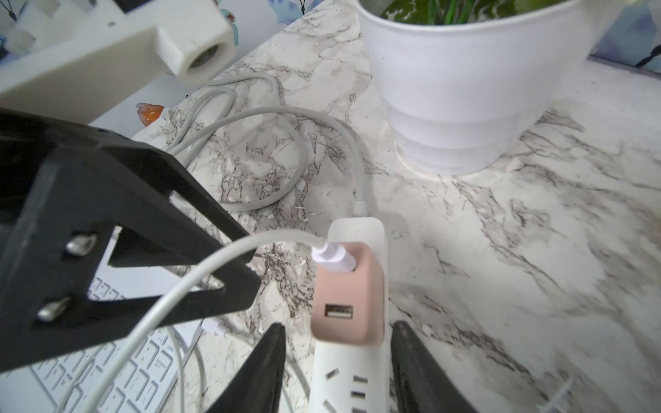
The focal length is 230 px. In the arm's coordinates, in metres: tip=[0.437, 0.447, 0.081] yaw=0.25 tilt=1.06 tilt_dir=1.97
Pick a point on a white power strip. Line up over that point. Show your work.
White power strip: at (354, 375)
Spot straight below the gripper: (333, 336)
Offset right in the image ≈ 0.001 m
Offset up in the image ≈ -0.014 m
Image right, in the arm's axes = (cos(yaw), sin(yaw)) = (cos(0.25), sin(0.25)) = (0.969, 0.247)
Image up, in the arm's axes = (-sin(yaw), cos(yaw)) = (-0.247, 0.969)
Move = offset right × image right + offset up × image up = 0.001 × (0.969, 0.247) + (-0.014) × (-0.247, 0.969) = (0.004, -0.013) m
Target = tip + move = (0.437, 0.447) + (0.004, -0.013) = (0.441, 0.434) m
Distance to move = √(0.004² + (-0.013)²) = 0.014 m
Lined up before the move (within 0.02 m)? 0.014 < 0.02, so yes
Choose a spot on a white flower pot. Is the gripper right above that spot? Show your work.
White flower pot: at (464, 89)
Spot straight below the gripper: (333, 336)
Offset right in the image ≈ 0.072 m
Offset up in the image ≈ 0.094 m
Image right, in the arm's axes = (cos(yaw), sin(yaw)) = (cos(0.25), sin(0.25)) = (0.969, 0.247)
Image up, in the arm's axes = (-sin(yaw), cos(yaw)) = (-0.247, 0.969)
Move = offset right × image right + offset up × image up = 0.072 × (0.969, 0.247) + 0.094 × (-0.247, 0.969) = (0.047, 0.109) m
Target = tip + move = (0.437, 0.447) + (0.047, 0.109) = (0.484, 0.556) m
Distance to move = √(0.047² + 0.109²) = 0.119 m
Lined up (within 0.02 m)? 0.119 ≥ 0.02, so no
